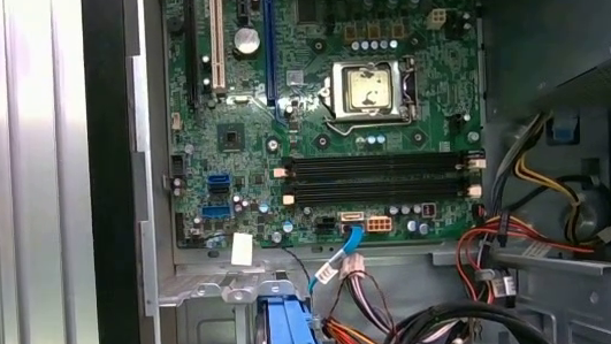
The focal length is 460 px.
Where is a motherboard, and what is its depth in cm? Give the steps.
Location: (325, 78)
Edges: (170, 103), (480, 95)
Size in pixels = sqrt((480 - 170)^2 + (103 - 95)^2) = 310 px
Real size ≈ 24.6 cm
Depth = focal length * real size / size in pixels = 460 * 24.6 / 310 = 36.5 cm
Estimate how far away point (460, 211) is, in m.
0.36
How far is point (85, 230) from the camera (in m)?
0.38
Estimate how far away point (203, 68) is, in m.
0.35
